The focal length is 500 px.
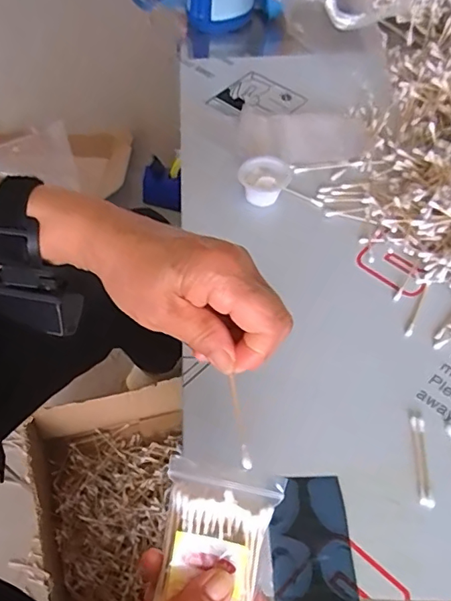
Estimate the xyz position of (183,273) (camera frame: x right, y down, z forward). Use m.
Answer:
(-0.024, -0.012, 0.265)

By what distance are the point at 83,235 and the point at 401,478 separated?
31.1 centimetres

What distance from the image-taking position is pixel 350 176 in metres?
0.605

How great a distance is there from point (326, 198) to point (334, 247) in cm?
6.8

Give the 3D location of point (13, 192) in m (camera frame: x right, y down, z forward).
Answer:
(-0.131, -0.064, 0.300)

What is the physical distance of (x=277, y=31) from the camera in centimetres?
79.5

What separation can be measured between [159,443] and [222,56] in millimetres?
597

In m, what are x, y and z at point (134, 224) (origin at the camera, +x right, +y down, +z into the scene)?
(-0.054, -0.041, 0.286)

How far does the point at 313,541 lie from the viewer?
370 mm

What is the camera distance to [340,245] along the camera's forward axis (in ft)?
1.812

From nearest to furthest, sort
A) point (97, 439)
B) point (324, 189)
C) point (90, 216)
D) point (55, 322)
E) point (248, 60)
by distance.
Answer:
point (90, 216)
point (55, 322)
point (324, 189)
point (248, 60)
point (97, 439)

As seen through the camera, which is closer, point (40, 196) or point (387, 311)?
point (40, 196)

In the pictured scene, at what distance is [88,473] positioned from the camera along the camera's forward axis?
774mm

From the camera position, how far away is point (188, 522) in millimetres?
258

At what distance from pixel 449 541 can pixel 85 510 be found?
533mm

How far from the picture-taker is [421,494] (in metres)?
0.401

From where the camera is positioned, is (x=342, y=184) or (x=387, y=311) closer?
(x=387, y=311)

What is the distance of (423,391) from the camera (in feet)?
1.496

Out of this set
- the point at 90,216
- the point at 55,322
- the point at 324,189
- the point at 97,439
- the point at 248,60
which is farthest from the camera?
the point at 97,439

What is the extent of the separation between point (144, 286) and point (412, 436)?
0.280 meters

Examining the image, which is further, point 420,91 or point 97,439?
point 97,439

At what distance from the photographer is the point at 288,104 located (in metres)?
0.686

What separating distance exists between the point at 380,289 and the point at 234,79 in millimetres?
365
